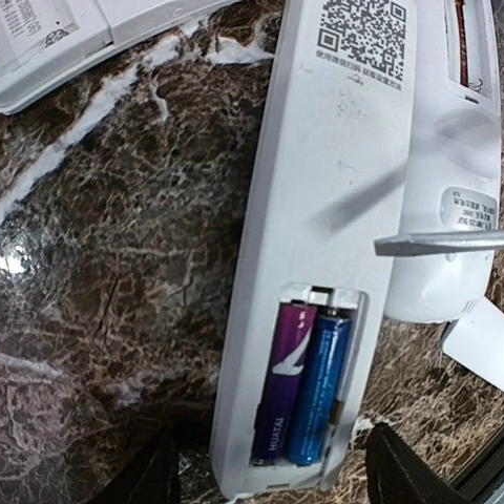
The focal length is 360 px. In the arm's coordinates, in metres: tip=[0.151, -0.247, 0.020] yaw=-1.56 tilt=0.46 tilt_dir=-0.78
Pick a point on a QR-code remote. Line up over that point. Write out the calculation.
QR-code remote: at (361, 32)
Going straight down, the gripper lands at: (273, 444)
Error right in the image ≈ 0.021 m
Error up in the image ≈ 0.111 m
Image right, in the arm's axes = (cos(yaw), sin(yaw)) = (cos(-1.56), sin(-1.56)) = (0.011, -1.000)
Image up, in the arm's axes = (-sin(yaw), cos(yaw)) = (1.000, 0.011)
Move = error right × image right + error up × image up = 0.021 × (0.011, -1.000) + 0.111 × (1.000, 0.011) = (0.111, -0.020) m
Goal = tip + move = (0.151, -0.247) + (0.111, -0.020) = (0.262, -0.267) m
Length of the move = √(0.111² + (-0.020)²) = 0.113 m
Lined up before the move (within 0.02 m)? 0.113 ≥ 0.02, so no
